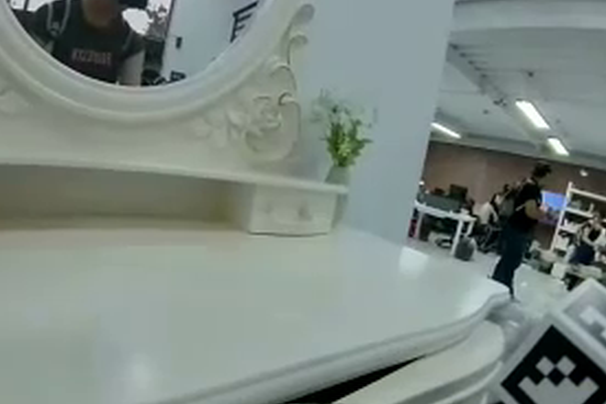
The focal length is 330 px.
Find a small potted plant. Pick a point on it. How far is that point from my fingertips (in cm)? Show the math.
Where the fingertips would meet: pixel (337, 390), depth ≈ 11.0 cm
Small potted plant: pixel (343, 121), depth ≈ 60.3 cm
Ahead = object depth - fingertip depth = 60.3 - 11.0 = 49.3 cm
Right of the fingertips ≈ 4.6 cm
Down from the fingertips ≈ -27.6 cm
Total distance = √(ahead² + right² + down²) = √(49.3² + 4.6² + (-27.6)²) = 56.7 cm
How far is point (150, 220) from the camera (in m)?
0.464
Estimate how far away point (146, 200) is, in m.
0.455
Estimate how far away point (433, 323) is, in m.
0.304
